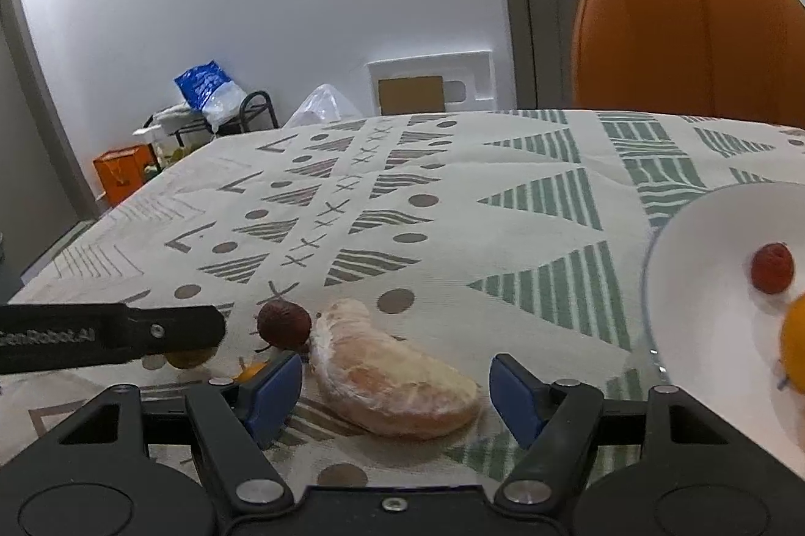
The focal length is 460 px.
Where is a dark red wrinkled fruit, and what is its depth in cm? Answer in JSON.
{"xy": [284, 325], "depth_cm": 19.7}
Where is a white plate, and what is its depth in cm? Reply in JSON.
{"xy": [700, 288], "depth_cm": 15.8}
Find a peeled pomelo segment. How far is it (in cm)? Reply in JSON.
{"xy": [394, 386], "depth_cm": 16.1}
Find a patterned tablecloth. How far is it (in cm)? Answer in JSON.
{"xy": [443, 227], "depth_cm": 26.1}
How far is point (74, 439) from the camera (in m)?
0.063
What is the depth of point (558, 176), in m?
0.284
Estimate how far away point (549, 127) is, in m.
0.357
